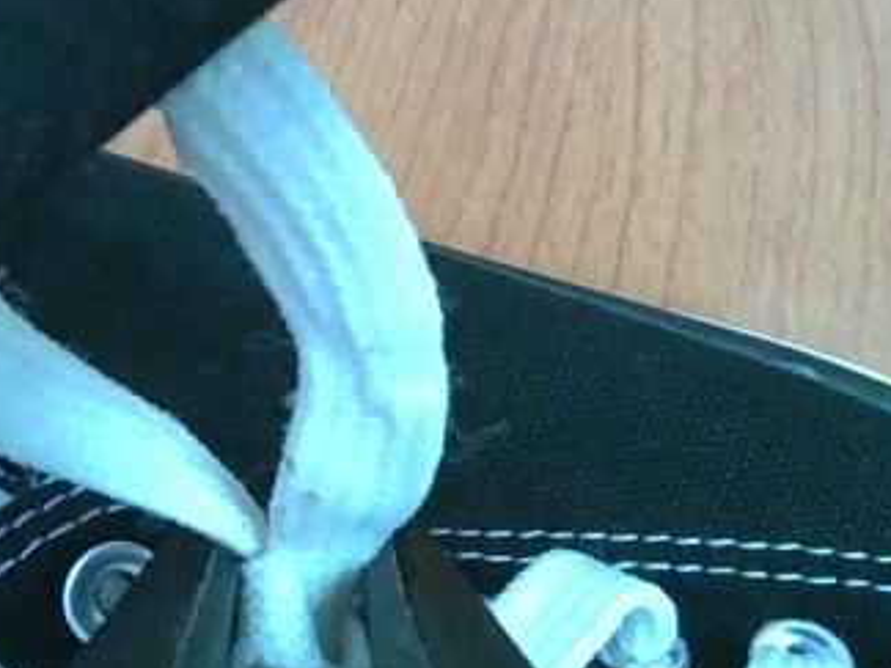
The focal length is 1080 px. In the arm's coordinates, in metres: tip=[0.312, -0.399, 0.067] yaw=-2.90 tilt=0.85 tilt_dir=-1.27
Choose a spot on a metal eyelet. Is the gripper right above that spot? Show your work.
Metal eyelet: at (103, 567)
Where the gripper would land: (305, 591)
Error right in the image ≈ -0.018 m
Error up in the image ≈ 0.002 m
Image right, in the arm's axes = (cos(yaw), sin(yaw)) = (cos(-2.90), sin(-2.90)) = (-0.971, -0.239)
Image up, in the arm's axes = (-sin(yaw), cos(yaw)) = (0.239, -0.971)
Move = error right * image right + error up * image up = -0.018 * (-0.971, -0.239) + 0.002 * (0.239, -0.971) = (0.018, 0.002) m
New position = tip + move = (0.312, -0.399) + (0.018, 0.002) = (0.330, -0.397) m
Length of the move = sqrt(0.018^2 + 0.002^2) = 0.018 m
Lined up (within 0.02 m)? 0.018 < 0.02, so yes
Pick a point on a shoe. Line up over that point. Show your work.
Shoe: at (848, 529)
Where the gripper would land: (305, 591)
Error right in the image ≈ 0.056 m
Error up in the image ≈ 0.008 m
Image right, in the arm's axes = (cos(yaw), sin(yaw)) = (cos(-2.90), sin(-2.90)) = (-0.971, -0.239)
Image up, in the arm's axes = (-sin(yaw), cos(yaw)) = (0.239, -0.971)
Move = error right * image right + error up * image up = 0.056 * (-0.971, -0.239) + 0.008 * (0.239, -0.971) = (-0.052, -0.021) m
New position = tip + move = (0.312, -0.399) + (-0.052, -0.021) = (0.260, -0.420) m
Length of the move = sqrt((-0.052)^2 + (-0.021)^2) = 0.056 m
Lined up already (within 0.02 m)? 0.056 >= 0.02, so no
